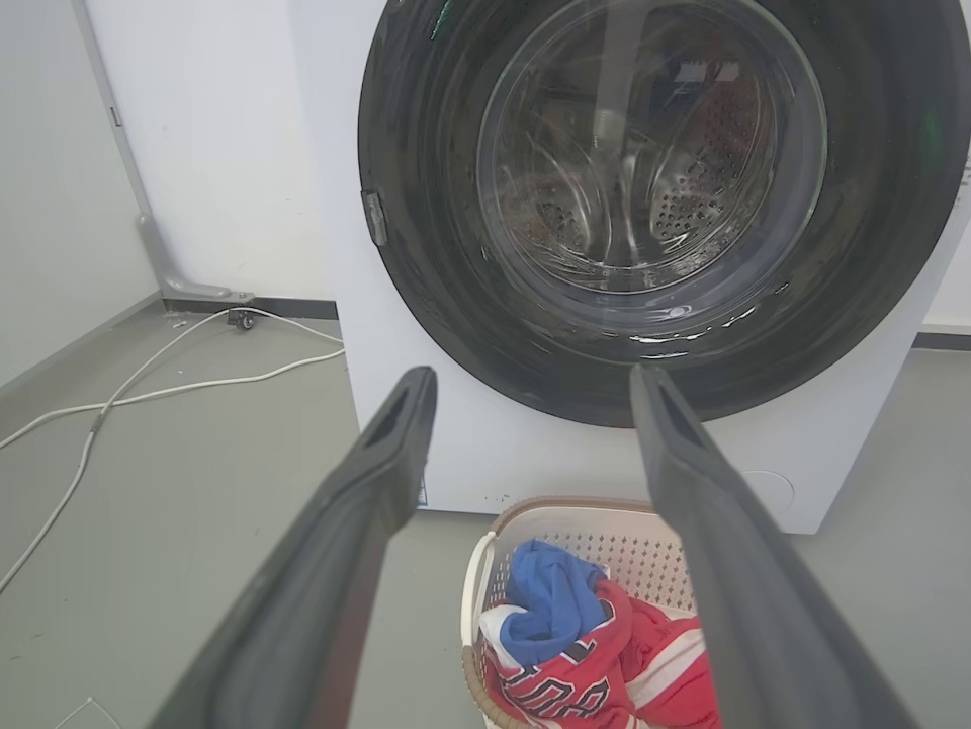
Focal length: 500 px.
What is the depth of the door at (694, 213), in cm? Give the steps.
Real size ~ 48.8 cm
Opposite edges: (366, 213), (947, 213)
Size in pixels = 947 - 366 = 581 px
Distance from the camera = focal length * real size / size in pixels = 500 * 48.8 / 581 = 42.0 cm
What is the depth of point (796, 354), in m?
0.472
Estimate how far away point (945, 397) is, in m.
1.003
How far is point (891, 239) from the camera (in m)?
0.413
